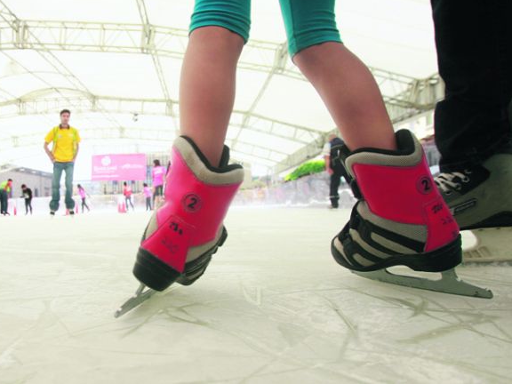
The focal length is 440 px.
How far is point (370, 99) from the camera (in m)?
0.686
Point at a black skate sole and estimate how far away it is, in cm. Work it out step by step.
Position in the image: (412, 261)
Edges: (337, 261), (461, 258)
Size in the image = √((461 - 337)² + (261 - 258)²) = 124 px
Physical size ≈ 18.4 cm
Distance = focal length × physical size / size in the image = 440 × 18.4 / 124 = 65.3 cm
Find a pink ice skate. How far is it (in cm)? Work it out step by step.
Position in the image: (186, 221)
Edges: (118, 316), (225, 147)
Size in the image = √((225 - 118)² + (316 - 147)²) = 200 px
Physical size ≈ 27.9 cm
Distance = focal length × physical size / size in the image = 440 × 27.9 / 200 = 61.4 cm
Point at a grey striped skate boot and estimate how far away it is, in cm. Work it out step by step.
Position in the image: (485, 207)
Edges: (478, 165), (493, 260)
Size in the image = √((493 - 478)² + (260 - 165)²) = 96 px
Physical size ≈ 19.1 cm
Distance = focal length × physical size / size in the image = 440 × 19.1 / 96 = 87.5 cm
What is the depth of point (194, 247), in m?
0.620
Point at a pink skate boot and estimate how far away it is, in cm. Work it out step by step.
Position in the image: (400, 220)
Edges: (364, 149), (434, 290)
Size in the image = √((434 - 364)² + (290 - 149)²) = 157 px
Physical size ≈ 23.2 cm
Distance = focal length × physical size / size in the image = 440 × 23.2 / 157 = 65.0 cm
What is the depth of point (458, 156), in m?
0.905
